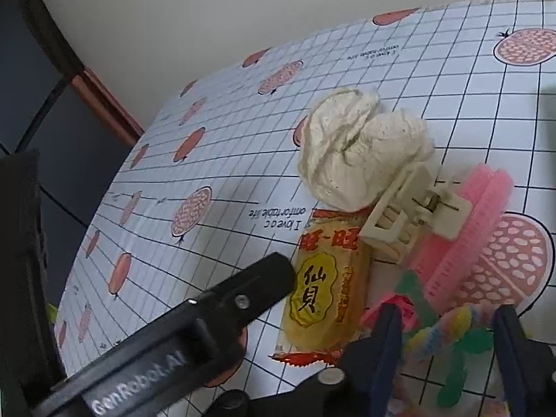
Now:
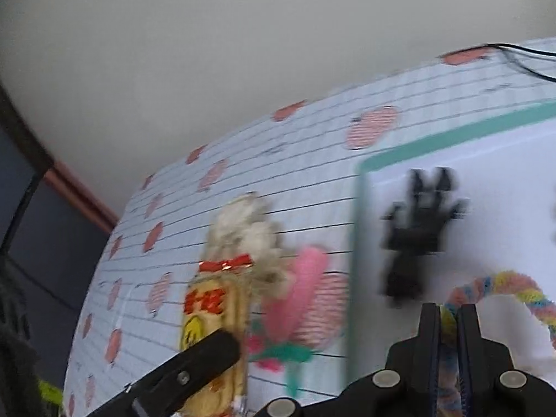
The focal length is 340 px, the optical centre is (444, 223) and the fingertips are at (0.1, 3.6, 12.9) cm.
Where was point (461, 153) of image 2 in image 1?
out of view
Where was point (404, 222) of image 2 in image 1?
out of view
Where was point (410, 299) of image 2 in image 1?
out of view
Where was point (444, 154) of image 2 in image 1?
out of view
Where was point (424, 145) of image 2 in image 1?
out of view
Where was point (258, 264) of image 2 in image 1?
[413, 180]
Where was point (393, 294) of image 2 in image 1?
out of view
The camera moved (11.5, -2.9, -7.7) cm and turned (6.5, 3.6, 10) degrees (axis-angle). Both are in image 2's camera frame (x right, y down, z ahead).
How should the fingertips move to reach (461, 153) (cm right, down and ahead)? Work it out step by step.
Same point in image 1: out of view, so can't triangulate
Estimated depth ~ 28.2 cm
Right of the camera = (x - centre x) * depth / focal length = (461 - 444) * 28.2 / 340 = 1.4 cm
Down from the camera = (y - centre y) * depth / focal length = (153 - 223) * 28.2 / 340 = -5.8 cm
Offset = (right, down, depth) - fingertips = (1.4, -5.8, 28.2) - (0.1, 3.6, 12.9) = (1.3, -9.4, 15.3) cm
Between the fingers? no
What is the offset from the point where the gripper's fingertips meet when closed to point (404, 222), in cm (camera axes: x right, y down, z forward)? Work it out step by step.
Same point in image 1: out of view, so can't triangulate
Estimated depth ~ 24.5 cm
Right of the camera = (x - centre x) * depth / focal length = (404 - 444) * 24.5 / 340 = -2.9 cm
Down from the camera = (y - centre y) * depth / focal length = (222 - 223) * 24.5 / 340 = -0.1 cm
Offset = (right, down, depth) - fingertips = (-2.9, -0.1, 24.5) - (0.1, 3.6, 12.9) = (-3.0, -3.7, 11.6) cm
Between the fingers? no
